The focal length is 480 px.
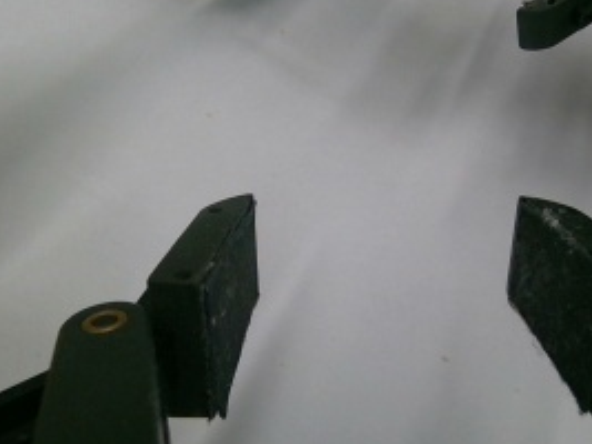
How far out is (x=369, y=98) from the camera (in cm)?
24.0

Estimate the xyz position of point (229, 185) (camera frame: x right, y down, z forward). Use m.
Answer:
(-0.026, -0.015, 0.197)

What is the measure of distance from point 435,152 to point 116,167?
144mm

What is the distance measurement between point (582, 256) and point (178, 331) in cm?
6.6

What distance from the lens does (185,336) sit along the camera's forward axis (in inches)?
2.92

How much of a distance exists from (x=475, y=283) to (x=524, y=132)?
106mm

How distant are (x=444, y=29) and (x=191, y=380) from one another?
0.893ft

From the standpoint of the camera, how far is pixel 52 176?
0.599 feet

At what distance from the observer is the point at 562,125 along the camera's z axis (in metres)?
0.266

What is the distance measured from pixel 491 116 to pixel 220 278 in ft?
0.729

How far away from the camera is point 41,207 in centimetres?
17.6

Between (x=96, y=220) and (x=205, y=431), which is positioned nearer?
(x=205, y=431)

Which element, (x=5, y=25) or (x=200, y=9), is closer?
(x=5, y=25)

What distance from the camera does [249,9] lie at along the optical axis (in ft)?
0.827

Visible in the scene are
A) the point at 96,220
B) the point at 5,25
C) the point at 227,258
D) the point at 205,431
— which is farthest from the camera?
the point at 5,25

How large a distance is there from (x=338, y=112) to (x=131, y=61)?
95 mm

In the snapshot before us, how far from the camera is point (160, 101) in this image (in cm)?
21.1

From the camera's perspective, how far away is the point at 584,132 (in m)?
0.269

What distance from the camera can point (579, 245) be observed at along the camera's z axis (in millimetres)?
78

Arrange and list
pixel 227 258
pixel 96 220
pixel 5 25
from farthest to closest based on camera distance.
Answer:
1. pixel 5 25
2. pixel 96 220
3. pixel 227 258

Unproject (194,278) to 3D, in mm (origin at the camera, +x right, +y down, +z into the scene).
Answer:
(-15, 8, 74)

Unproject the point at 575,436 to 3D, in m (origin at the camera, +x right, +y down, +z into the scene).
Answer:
(0.107, 0.082, 0.175)

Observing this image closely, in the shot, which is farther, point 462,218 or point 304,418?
point 462,218
